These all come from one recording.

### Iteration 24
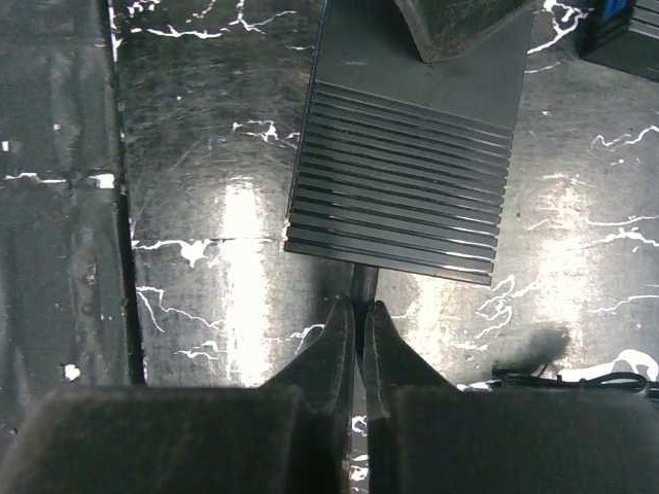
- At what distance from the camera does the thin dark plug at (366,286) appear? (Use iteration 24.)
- 0.142 metres

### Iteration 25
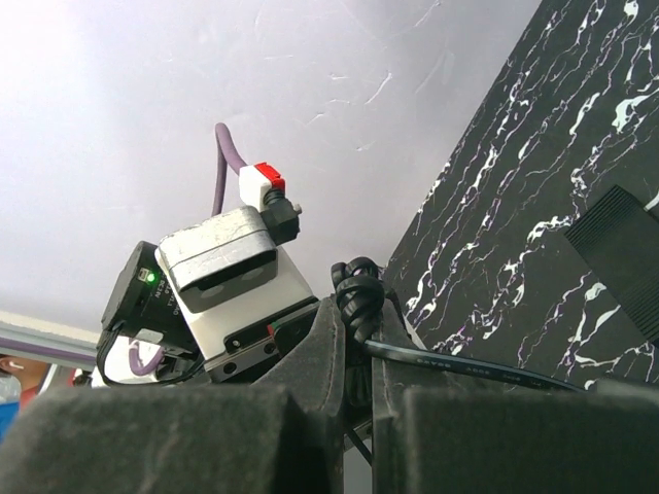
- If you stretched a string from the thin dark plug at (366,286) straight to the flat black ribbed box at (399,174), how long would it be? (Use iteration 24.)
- 0.037 metres

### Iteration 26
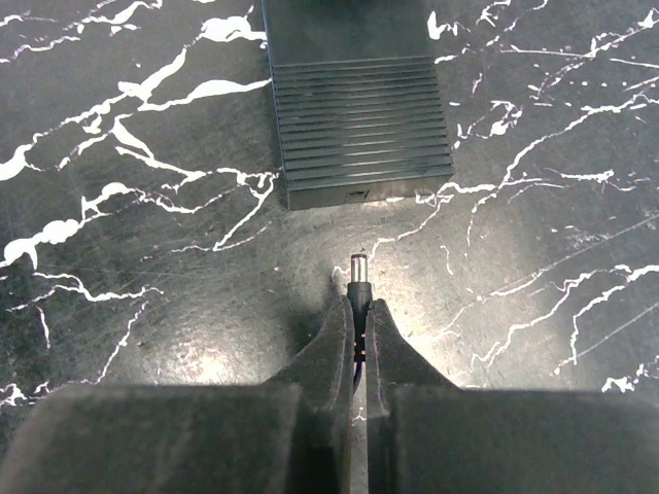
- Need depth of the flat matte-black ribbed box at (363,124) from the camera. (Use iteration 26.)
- 0.172 metres
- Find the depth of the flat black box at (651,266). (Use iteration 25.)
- 0.334 metres
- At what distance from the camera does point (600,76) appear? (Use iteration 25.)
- 0.478 metres
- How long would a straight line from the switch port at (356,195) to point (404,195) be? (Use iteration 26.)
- 0.023 metres
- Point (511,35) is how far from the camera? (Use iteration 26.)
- 0.210 metres
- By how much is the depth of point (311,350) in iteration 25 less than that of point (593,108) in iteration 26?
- 0.109 metres
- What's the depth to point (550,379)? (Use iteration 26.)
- 0.188 metres
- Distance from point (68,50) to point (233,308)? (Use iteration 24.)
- 0.113 metres
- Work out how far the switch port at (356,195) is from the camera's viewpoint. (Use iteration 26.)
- 0.183 metres
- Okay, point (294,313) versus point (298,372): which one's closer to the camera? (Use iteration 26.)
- point (298,372)
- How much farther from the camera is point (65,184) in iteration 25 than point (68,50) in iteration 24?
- 0.471 metres
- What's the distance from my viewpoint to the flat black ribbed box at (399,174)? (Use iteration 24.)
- 0.132 metres
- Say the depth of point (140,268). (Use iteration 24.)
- 0.178 metres
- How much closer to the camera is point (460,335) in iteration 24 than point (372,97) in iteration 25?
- 0.490 metres
